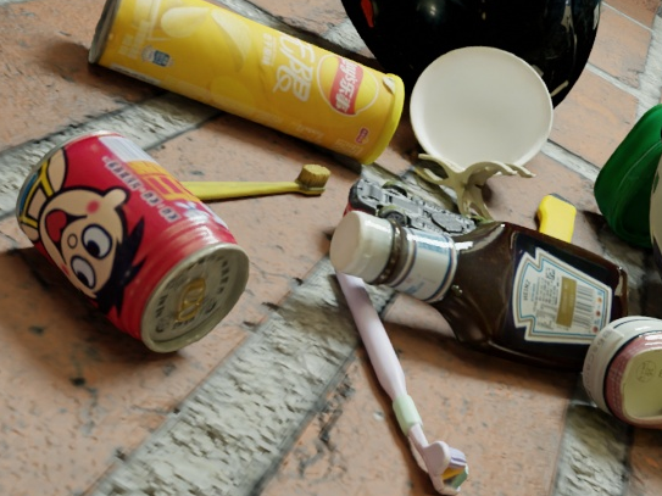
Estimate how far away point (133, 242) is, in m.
0.483
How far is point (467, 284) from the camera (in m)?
0.641
